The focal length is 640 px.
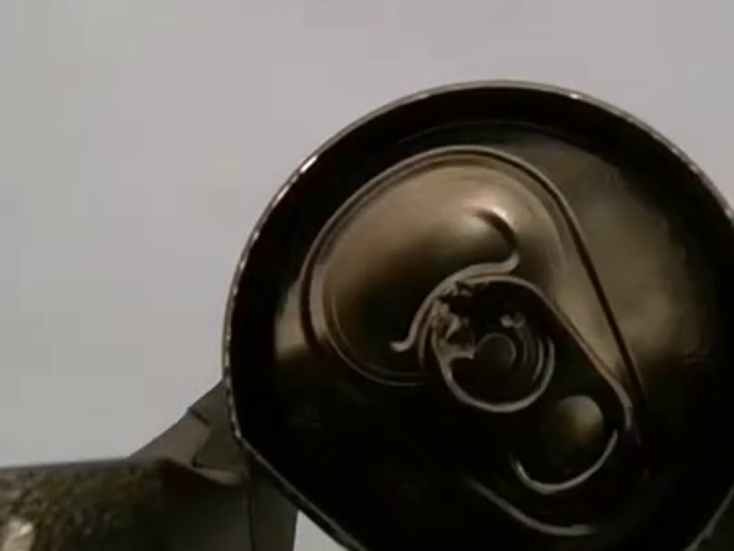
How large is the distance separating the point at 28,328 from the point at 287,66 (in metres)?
0.150

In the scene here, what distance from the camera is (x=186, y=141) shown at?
271 mm

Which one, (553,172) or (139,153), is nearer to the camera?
(553,172)

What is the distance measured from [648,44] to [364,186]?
227mm

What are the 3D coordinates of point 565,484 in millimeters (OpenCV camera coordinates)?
(24, 25, 76)

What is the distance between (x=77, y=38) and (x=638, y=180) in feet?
0.875

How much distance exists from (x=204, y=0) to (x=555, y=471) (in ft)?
0.862

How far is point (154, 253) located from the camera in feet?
0.872

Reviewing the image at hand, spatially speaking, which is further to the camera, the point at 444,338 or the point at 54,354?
the point at 54,354

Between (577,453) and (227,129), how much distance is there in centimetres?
22.7

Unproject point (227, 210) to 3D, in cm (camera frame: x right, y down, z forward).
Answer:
(-5.6, -2.7, 26.6)

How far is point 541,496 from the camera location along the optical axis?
0.251 feet

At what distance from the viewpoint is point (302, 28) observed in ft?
0.899

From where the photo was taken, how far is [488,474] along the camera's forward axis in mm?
78

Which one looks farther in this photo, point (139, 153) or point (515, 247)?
point (139, 153)

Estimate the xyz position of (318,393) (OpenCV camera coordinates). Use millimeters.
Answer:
(-6, 15, 82)

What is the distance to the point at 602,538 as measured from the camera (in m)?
0.075

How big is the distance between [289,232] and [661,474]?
5.6cm

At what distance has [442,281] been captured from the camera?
0.265 ft

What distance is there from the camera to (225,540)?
0.212 ft

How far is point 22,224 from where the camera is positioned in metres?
0.270
